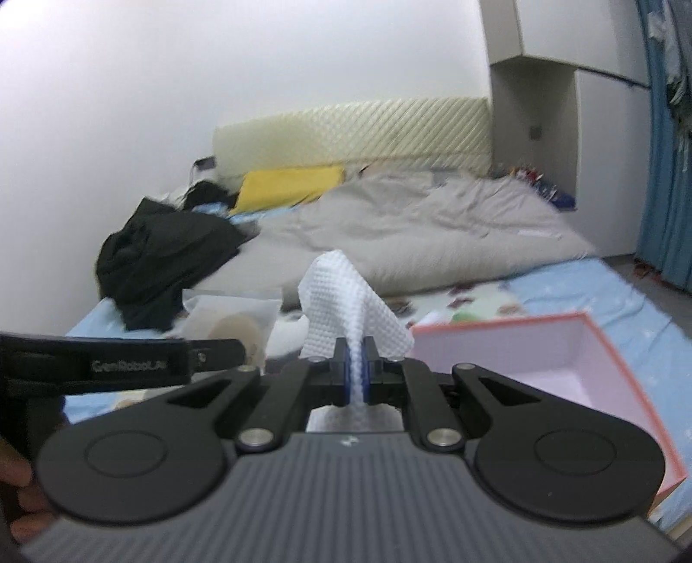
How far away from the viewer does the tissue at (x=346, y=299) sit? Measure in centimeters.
16 centimeters
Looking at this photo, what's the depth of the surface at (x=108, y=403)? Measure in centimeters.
49 centimeters
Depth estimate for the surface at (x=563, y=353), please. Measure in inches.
18 inches
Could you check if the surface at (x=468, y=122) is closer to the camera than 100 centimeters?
no
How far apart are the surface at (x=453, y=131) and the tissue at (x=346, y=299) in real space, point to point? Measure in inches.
79 inches
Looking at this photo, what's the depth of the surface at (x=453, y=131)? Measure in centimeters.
185 centimeters
